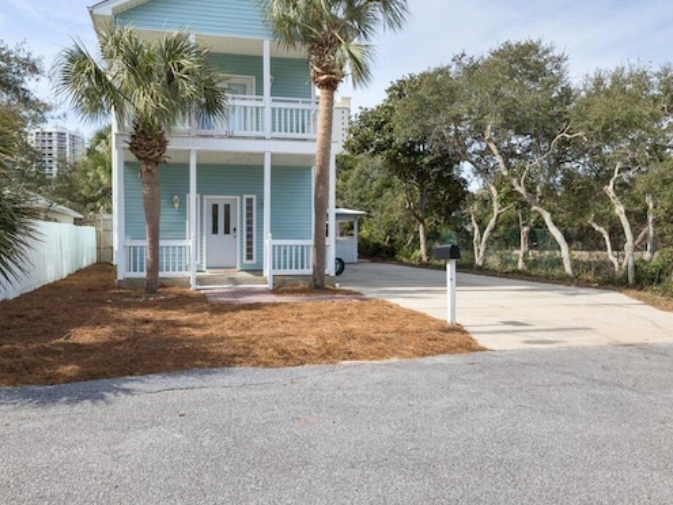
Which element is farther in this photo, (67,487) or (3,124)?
(3,124)

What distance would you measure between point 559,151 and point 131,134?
43.4ft

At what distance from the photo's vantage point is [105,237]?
79.2ft

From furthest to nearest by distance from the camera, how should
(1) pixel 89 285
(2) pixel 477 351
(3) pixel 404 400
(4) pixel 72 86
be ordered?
(1) pixel 89 285 > (4) pixel 72 86 > (2) pixel 477 351 > (3) pixel 404 400

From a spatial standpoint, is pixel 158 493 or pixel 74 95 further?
pixel 74 95

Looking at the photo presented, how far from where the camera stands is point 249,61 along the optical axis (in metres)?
15.5

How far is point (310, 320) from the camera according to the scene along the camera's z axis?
891cm

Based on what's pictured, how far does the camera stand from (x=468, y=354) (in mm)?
6983

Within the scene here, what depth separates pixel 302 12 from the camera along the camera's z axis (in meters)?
11.9

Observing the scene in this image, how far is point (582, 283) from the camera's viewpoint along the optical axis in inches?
645

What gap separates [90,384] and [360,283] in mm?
11109

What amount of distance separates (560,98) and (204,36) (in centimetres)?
1109

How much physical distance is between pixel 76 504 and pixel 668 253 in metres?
16.9

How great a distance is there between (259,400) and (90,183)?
114ft

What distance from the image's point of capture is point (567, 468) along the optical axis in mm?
3641

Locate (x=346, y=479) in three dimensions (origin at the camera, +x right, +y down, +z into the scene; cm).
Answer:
(5, 135, 339)

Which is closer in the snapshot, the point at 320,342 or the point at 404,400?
the point at 404,400

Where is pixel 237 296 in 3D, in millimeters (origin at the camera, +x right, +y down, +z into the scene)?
(-2118, 926, 11966)

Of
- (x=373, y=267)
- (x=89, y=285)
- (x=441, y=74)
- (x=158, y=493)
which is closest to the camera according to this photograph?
(x=158, y=493)

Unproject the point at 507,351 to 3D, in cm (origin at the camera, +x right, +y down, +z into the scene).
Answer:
(213, 124, 718)

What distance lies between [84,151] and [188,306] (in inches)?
1105

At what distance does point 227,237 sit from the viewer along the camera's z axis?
15863mm

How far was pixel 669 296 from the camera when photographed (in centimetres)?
1325
